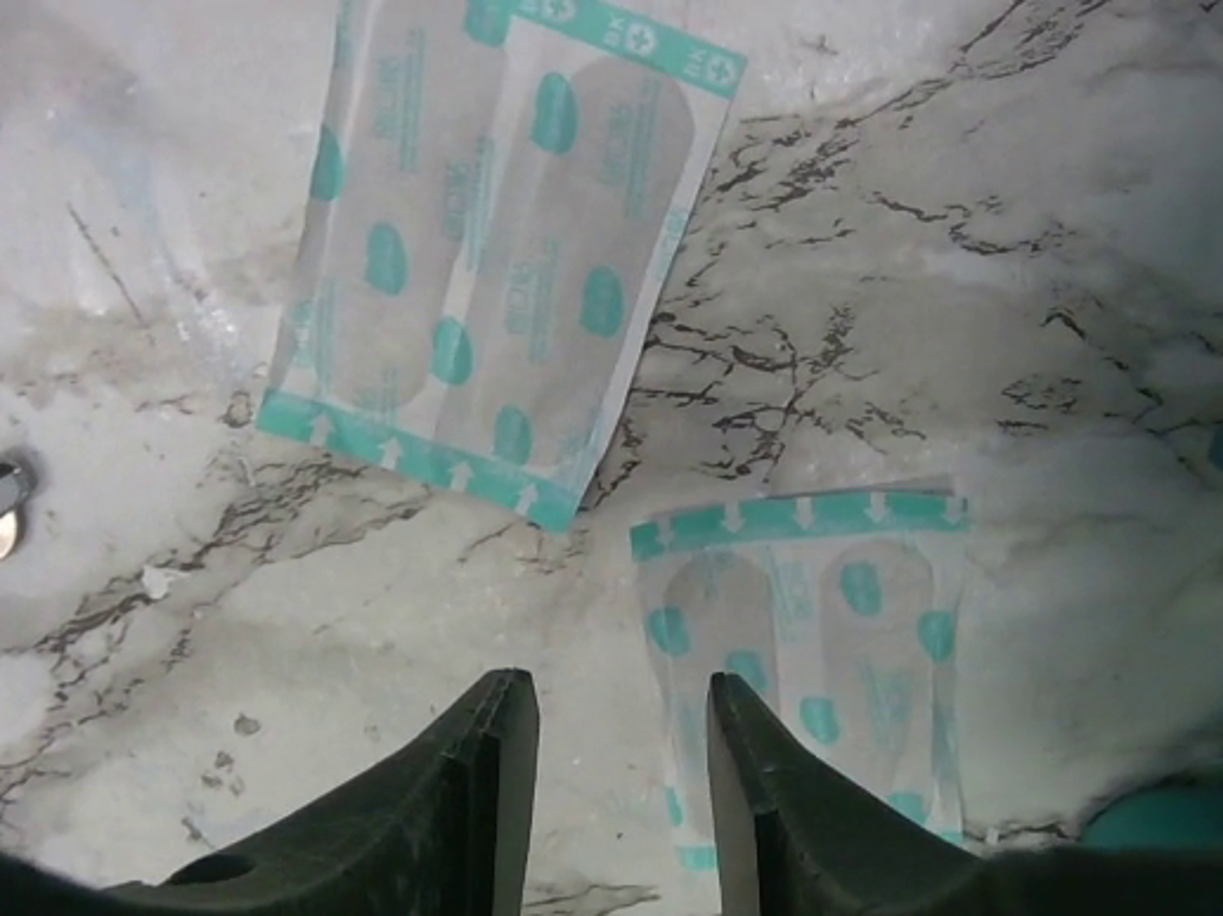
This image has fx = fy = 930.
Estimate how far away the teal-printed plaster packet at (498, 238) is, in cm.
15.9
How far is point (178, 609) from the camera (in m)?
0.195
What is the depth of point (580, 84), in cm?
15.2
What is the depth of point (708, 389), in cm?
17.2
